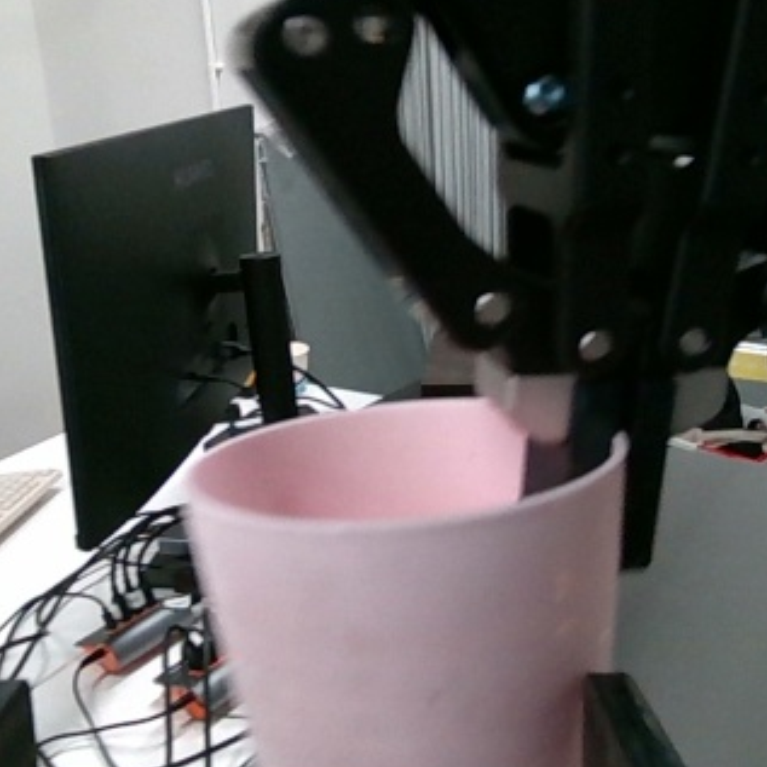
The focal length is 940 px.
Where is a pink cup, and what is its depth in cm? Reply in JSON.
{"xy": [414, 613], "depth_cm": 13.7}
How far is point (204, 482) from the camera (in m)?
0.173
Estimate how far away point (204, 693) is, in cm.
79.2
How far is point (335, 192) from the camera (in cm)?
14.3
